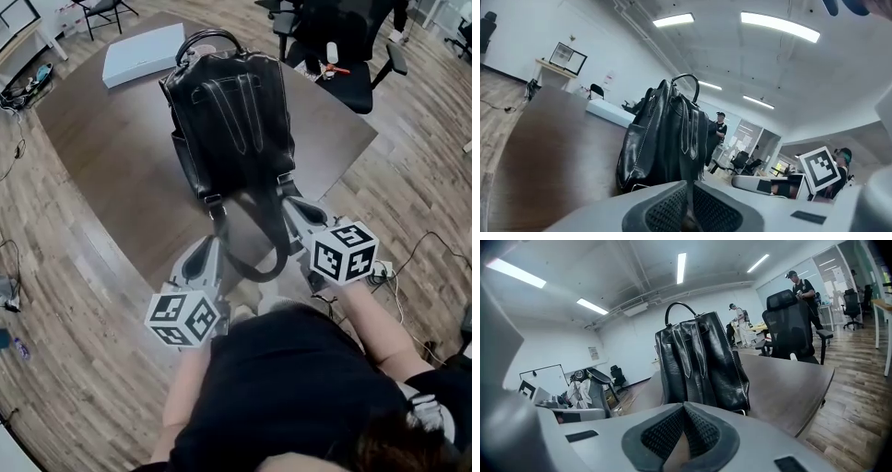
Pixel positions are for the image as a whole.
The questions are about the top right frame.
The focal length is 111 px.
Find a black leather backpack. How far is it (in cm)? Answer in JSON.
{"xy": [663, 136], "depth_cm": 27.3}
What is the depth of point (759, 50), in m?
2.70
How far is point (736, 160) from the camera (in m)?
4.71
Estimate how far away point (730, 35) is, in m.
2.73
